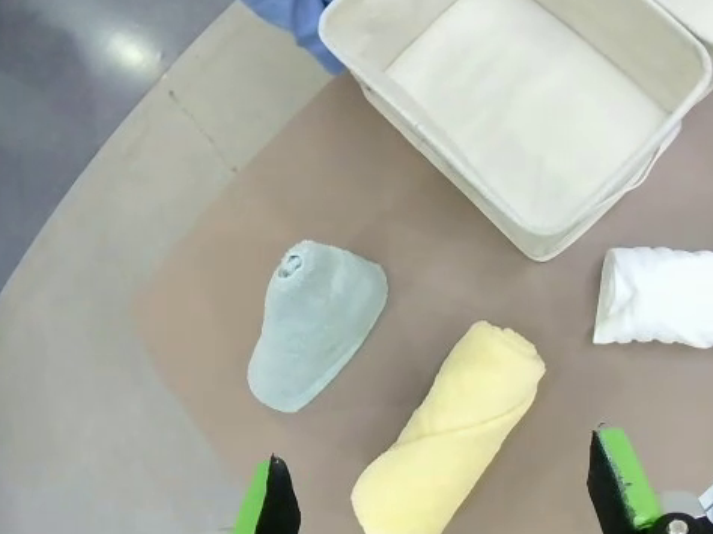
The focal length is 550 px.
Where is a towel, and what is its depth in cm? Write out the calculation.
Location: (405, 498)
Edges: (412, 417), (483, 468)
Span in pixels = sqrt((483 - 412)**2 + (468 - 417)**2) = 87 px
True span ~ 8.0 cm
Depth = focal length * true span / span in pixels = 550 * 8.0 / 87 = 50.6 cm
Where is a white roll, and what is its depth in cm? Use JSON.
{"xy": [665, 295], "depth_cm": 41.4}
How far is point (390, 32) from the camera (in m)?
0.51
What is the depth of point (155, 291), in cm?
63.1
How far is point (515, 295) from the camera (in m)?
0.52
